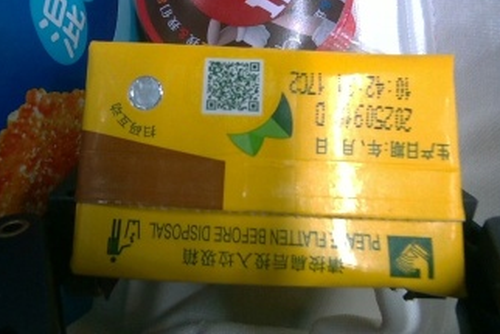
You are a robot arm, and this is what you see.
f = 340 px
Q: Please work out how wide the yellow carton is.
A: 1.4 in
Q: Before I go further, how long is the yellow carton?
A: 2.3 in
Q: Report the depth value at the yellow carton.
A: 2.0 in
